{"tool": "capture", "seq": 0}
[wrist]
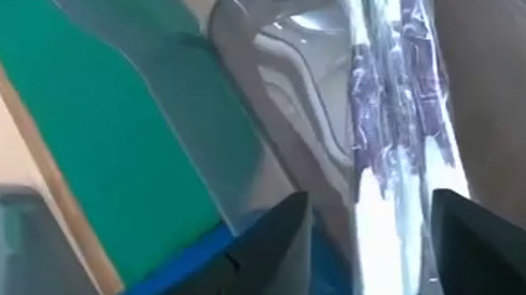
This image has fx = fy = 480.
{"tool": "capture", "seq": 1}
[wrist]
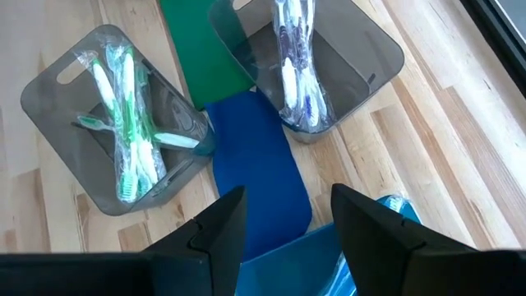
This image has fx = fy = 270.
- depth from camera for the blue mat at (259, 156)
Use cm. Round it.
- 34 centimetres.
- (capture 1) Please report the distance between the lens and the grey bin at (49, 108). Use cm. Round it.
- 32 centimetres.
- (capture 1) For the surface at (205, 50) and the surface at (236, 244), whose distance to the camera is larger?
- The surface at (205, 50).
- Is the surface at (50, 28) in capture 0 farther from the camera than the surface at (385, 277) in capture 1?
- Yep.
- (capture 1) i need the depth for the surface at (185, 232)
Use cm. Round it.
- 7 centimetres.
